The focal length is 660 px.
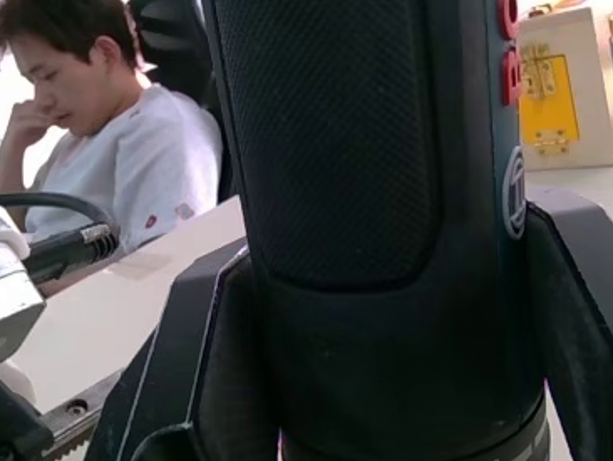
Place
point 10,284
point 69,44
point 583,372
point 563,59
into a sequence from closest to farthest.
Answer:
point 583,372 → point 10,284 → point 563,59 → point 69,44

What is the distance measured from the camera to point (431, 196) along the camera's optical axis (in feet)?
0.223

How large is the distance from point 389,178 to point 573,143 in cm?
51.2

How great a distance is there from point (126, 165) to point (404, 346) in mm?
983

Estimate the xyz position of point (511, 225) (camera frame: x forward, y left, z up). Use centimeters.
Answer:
(7.5, -2.4, 0.1)

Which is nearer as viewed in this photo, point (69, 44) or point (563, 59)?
point (563, 59)

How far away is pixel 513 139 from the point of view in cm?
7.5

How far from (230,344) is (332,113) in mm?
29

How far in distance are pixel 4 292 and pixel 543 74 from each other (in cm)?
47.7

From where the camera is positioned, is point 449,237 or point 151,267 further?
point 151,267

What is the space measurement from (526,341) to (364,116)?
3.6 centimetres

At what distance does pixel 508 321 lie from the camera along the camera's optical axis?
7.6cm

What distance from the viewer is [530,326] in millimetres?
80

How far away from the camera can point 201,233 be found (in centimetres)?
66.3

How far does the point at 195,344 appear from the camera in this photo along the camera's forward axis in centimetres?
7.1

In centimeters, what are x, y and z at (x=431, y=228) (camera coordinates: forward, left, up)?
(6.9, -1.3, 0.0)

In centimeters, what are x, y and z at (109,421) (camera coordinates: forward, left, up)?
(6.4, 1.9, -1.8)

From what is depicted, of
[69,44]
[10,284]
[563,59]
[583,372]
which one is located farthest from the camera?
[69,44]

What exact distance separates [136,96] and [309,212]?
1.108 m

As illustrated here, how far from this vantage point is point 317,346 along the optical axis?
0.077 meters

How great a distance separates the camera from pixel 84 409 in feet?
0.600

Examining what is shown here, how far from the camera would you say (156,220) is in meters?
0.976

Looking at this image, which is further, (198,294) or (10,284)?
(10,284)
